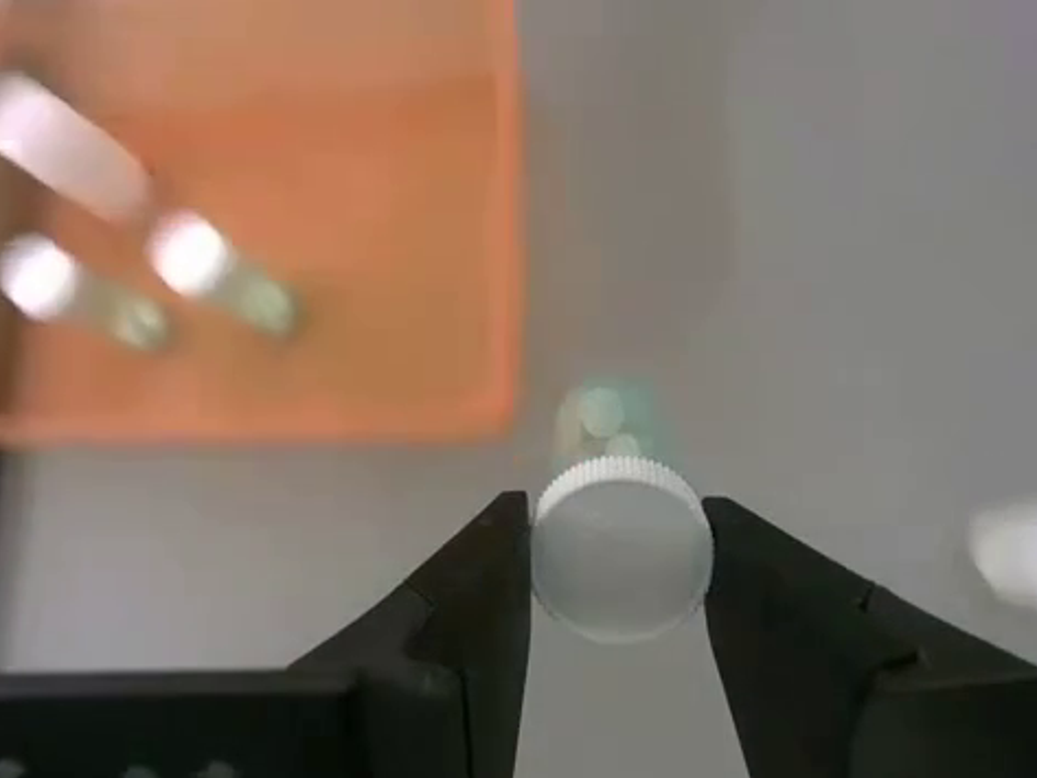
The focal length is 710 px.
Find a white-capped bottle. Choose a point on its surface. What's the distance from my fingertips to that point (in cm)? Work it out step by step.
Where the fingertips would meet: pixel (619, 525), depth ≈ 11.0 cm
White-capped bottle: pixel (614, 540), depth ≈ 9.3 cm
Forward = object depth − fingertip depth = 9.3 − 11.0 = -1.7 cm
Right of the fingertips ≈ -0.2 cm
Down from the fingertips ≈ -0.1 cm
Straight-line distance = √(forward² + right² + down²) = √((-1.7)² + (-0.2)² + (-0.1)²) = 1.7 cm
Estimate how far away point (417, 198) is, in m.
0.31
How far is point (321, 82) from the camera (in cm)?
32.1
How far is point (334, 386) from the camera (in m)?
0.30
